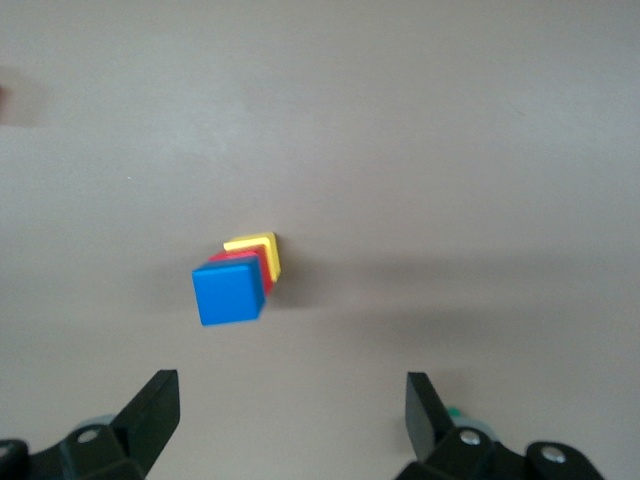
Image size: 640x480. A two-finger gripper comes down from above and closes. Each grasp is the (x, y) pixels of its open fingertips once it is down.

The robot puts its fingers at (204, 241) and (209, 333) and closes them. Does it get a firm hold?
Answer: Yes

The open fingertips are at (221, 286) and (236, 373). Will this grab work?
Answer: No

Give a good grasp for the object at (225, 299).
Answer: [[227, 247], [239, 324]]

